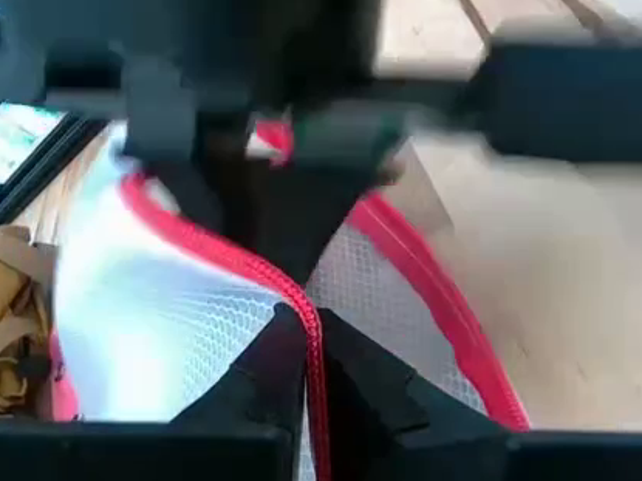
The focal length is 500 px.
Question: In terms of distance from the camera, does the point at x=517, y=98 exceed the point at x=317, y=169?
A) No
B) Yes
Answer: A

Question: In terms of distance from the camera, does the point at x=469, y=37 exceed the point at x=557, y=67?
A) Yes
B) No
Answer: A

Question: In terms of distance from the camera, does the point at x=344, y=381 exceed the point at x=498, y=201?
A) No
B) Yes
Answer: A

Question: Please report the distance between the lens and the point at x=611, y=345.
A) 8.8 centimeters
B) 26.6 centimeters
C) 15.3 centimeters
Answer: C

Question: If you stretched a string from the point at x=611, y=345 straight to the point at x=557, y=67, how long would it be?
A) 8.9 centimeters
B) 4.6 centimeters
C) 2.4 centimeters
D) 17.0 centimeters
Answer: A

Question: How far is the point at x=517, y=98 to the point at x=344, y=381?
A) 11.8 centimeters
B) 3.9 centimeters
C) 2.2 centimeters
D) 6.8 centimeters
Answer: D

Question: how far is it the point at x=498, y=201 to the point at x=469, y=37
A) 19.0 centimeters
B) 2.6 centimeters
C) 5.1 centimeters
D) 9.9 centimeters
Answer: D

